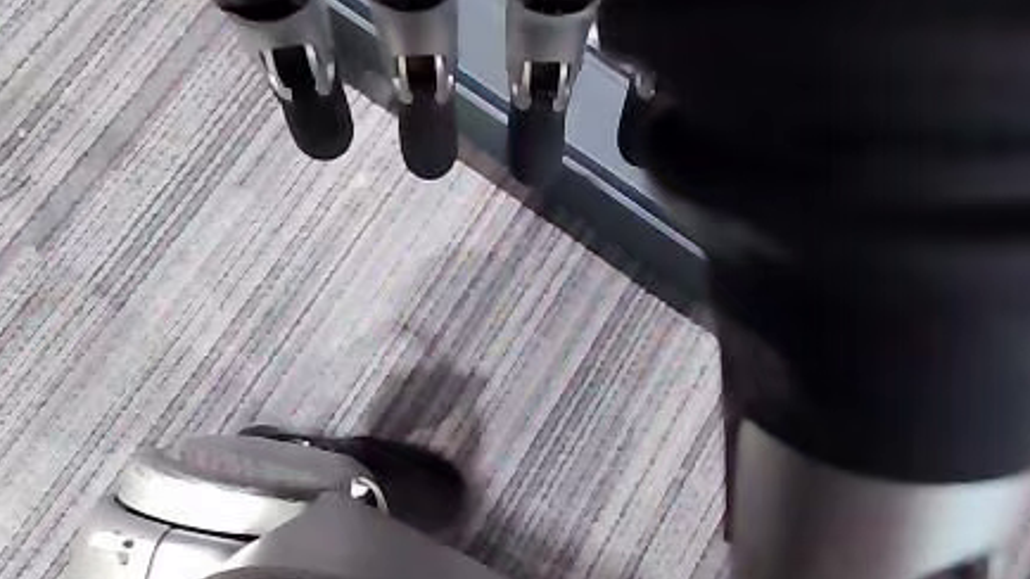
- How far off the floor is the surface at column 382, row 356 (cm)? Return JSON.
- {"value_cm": 0.0}
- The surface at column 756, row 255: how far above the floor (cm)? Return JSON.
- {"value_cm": 51.1}
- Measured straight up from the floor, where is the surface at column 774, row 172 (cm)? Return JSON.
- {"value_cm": 51.8}
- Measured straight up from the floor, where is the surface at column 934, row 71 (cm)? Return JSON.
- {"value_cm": 53.0}
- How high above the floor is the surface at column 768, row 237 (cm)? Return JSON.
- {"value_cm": 51.4}
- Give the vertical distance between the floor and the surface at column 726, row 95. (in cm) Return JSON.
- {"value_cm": 51.9}
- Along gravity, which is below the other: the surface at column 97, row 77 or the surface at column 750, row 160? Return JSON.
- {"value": "surface at column 97, row 77"}
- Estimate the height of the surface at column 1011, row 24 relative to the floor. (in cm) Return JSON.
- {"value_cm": 53.4}
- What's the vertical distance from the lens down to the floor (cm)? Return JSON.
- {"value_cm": 57.6}
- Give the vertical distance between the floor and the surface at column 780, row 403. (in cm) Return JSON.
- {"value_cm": 50.0}
